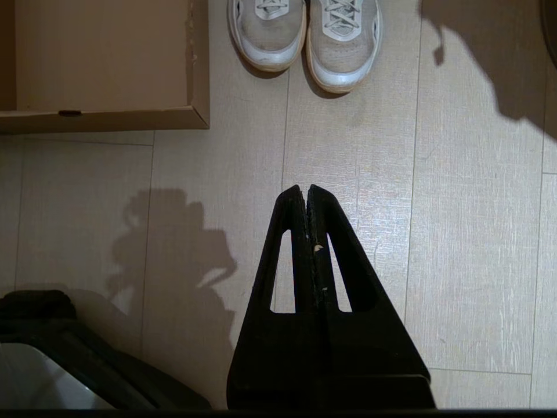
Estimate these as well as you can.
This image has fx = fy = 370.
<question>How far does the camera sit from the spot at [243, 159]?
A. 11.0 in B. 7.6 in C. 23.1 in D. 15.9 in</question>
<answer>C</answer>
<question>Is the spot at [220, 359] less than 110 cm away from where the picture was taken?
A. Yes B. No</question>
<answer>A</answer>
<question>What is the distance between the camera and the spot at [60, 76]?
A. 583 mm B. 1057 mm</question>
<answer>A</answer>
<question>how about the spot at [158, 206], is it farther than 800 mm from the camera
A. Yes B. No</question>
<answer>B</answer>
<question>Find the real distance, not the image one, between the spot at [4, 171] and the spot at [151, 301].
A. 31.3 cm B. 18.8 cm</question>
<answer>A</answer>
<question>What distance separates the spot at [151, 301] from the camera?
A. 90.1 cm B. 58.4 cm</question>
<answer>B</answer>
